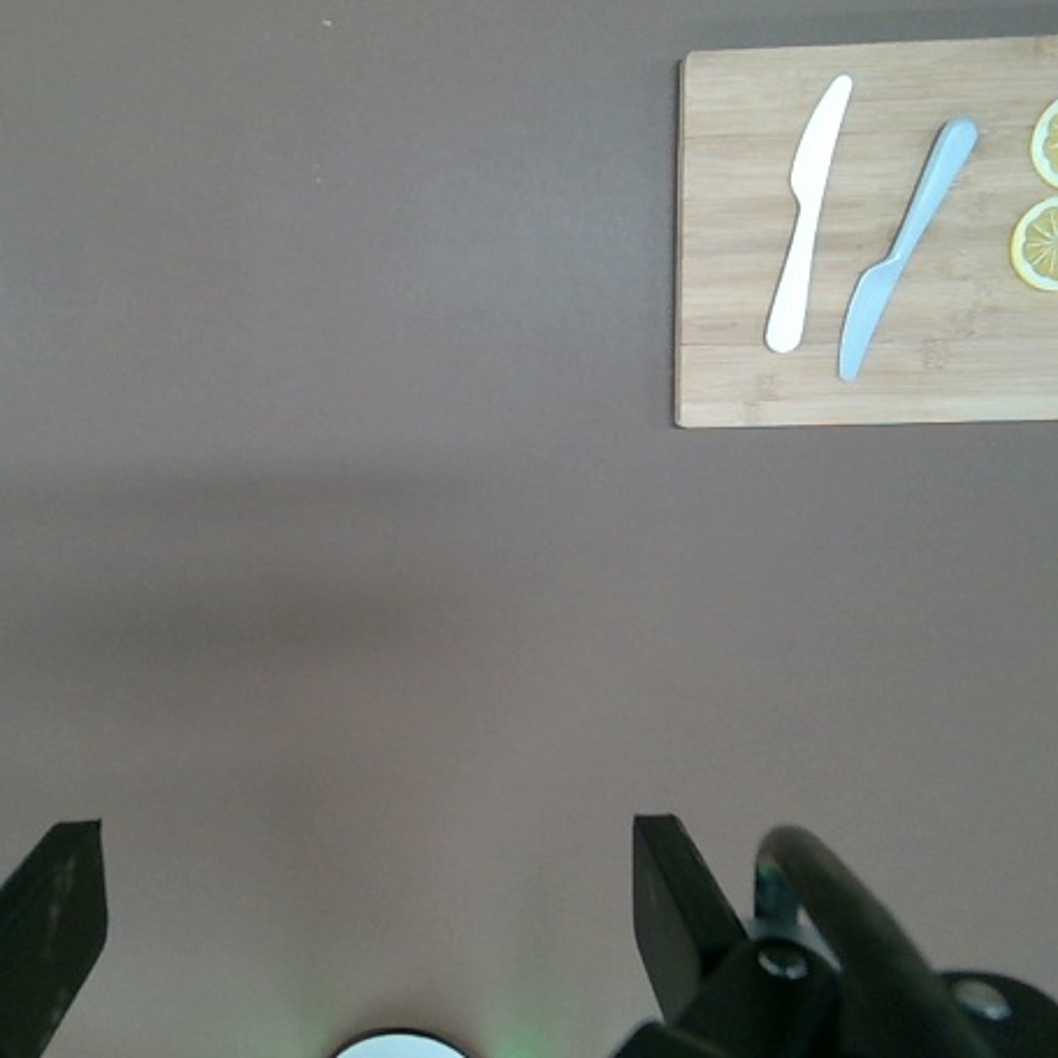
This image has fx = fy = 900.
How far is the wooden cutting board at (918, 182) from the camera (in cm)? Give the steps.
Real size: about 24.0 cm
Opposite edges: (915, 43), (924, 421)
Size in pixels = sqrt((924 - 915)^2 + (421 - 43)^2) = 378 px
Depth = focal length * real size / size in pixels = 900 * 24.0 / 378 = 57.1 cm
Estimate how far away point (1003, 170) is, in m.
0.570
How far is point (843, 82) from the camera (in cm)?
56.6
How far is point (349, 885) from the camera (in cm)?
68.9
